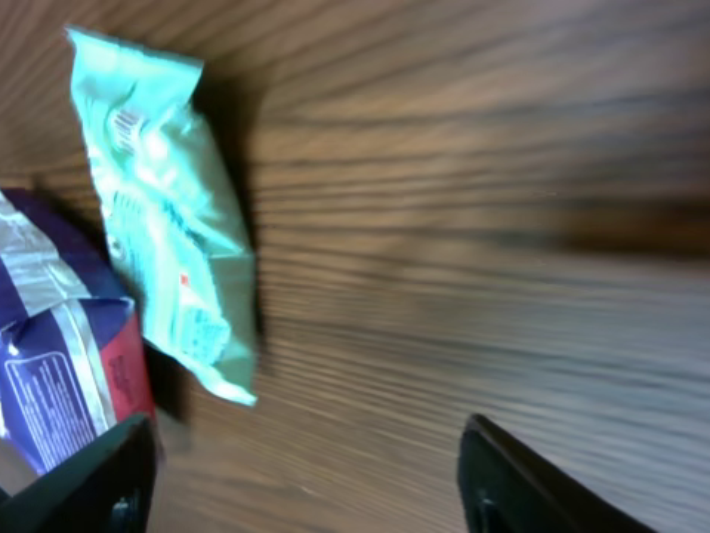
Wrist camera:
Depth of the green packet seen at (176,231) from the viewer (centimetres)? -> 16.2 centimetres
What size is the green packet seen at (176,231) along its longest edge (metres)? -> 0.128 metres
